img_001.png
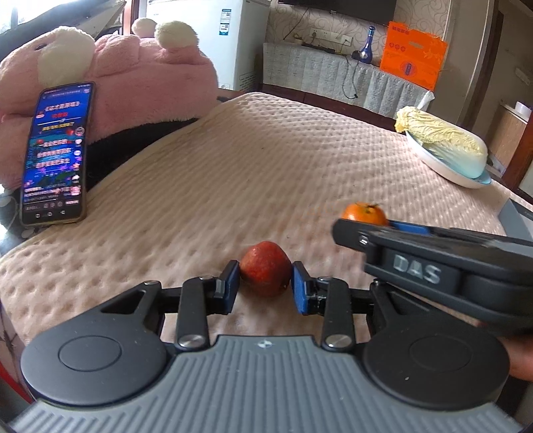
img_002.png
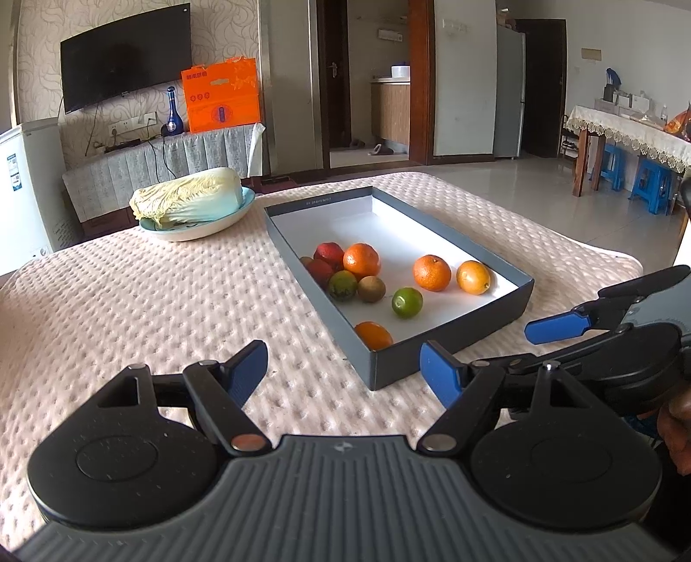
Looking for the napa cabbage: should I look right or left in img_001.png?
right
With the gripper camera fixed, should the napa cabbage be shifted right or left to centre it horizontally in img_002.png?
right
